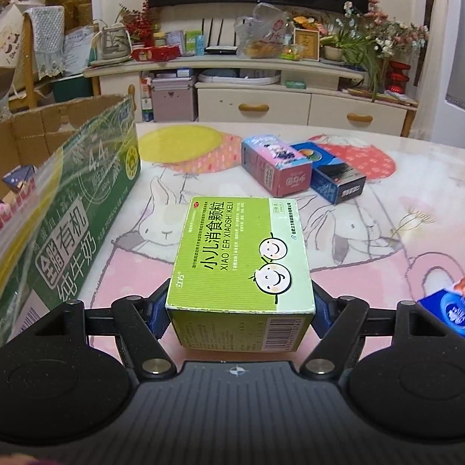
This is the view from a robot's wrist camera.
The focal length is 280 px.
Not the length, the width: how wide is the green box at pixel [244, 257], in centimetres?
About 6.0 cm.
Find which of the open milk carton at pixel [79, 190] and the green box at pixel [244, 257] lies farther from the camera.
The open milk carton.
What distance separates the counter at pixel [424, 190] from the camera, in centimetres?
About 31.0 cm.
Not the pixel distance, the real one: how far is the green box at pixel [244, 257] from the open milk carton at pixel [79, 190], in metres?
About 0.138 m.
